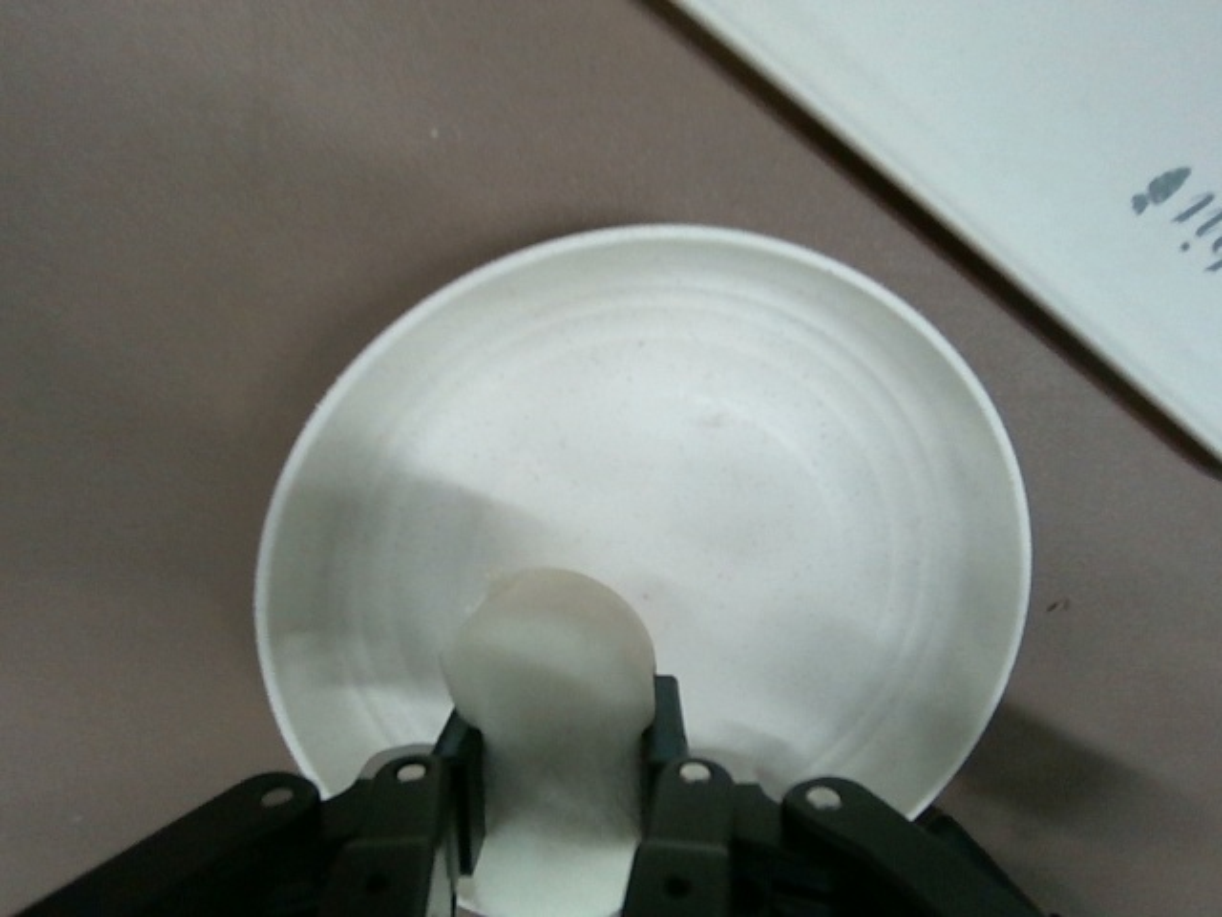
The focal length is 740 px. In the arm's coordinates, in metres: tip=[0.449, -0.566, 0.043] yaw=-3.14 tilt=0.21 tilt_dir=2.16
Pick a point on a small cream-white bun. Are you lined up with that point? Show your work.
Small cream-white bun: at (548, 717)
Spot straight below the gripper: (570, 746)
Offset right in the picture ≈ -0.004 m
Offset up in the picture ≈ 0.024 m
Picture right, in the arm's axes = (cos(yaw), sin(yaw)) = (cos(-3.14), sin(-3.14)) = (-1.000, -0.002)
Picture up, in the arm's axes = (-sin(yaw), cos(yaw)) = (0.002, -1.000)
Move = offset right · picture right + offset up · picture up = -0.004 · (-1.000, -0.002) + 0.024 · (0.002, -1.000) = (0.004, -0.024) m
Target = tip + move = (0.449, -0.566) + (0.004, -0.024) = (0.453, -0.590) m
Length of the move = √(0.004² + (-0.024)²) = 0.024 m
Lined up (within 0.02 m)? 0.024 ≥ 0.02, so no
